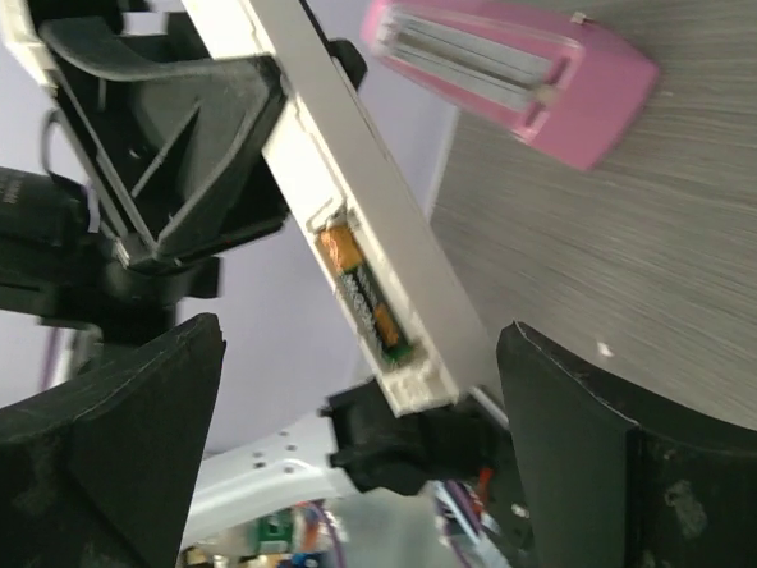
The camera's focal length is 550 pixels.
Range to the dark battery at (338, 247) in centimetres? Leave out the unit. -> 15
Is the gripper pointing at the dark battery at (338, 247) tightly enough, meaning within 3 centimetres? -> yes
